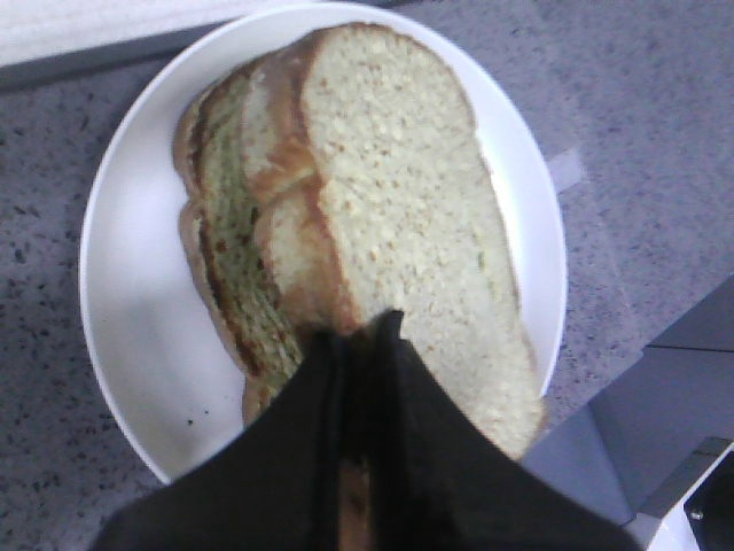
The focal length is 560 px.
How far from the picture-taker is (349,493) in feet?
0.367

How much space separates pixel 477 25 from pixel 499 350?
155mm

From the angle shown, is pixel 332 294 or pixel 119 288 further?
pixel 119 288

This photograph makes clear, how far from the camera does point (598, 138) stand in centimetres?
28.4

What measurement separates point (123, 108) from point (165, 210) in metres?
0.034

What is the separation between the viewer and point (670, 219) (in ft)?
1.009

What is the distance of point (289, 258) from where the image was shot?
0.120m

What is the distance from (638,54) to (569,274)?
13.0 cm

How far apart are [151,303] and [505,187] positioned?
5.77 inches

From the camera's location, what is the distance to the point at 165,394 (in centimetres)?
17.4

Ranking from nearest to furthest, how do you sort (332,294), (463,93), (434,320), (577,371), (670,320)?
(332,294) < (434,320) < (463,93) < (577,371) < (670,320)

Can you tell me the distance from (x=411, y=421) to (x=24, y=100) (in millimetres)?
150

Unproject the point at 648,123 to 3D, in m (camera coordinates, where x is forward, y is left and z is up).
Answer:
(0.304, -0.150, 0.068)

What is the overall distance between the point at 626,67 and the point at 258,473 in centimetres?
30.0

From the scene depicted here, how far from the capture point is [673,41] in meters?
0.319

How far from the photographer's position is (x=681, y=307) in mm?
307

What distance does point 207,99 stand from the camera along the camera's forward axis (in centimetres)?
17.1

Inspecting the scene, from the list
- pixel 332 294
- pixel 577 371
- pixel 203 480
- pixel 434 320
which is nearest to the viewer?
pixel 203 480

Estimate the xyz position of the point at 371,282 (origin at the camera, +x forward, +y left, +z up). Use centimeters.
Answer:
(12.5, -0.1, -0.7)

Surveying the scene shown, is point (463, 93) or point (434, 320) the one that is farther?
point (463, 93)

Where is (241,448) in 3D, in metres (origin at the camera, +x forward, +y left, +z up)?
(0.075, 0.017, -0.026)

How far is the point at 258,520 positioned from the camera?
56 millimetres
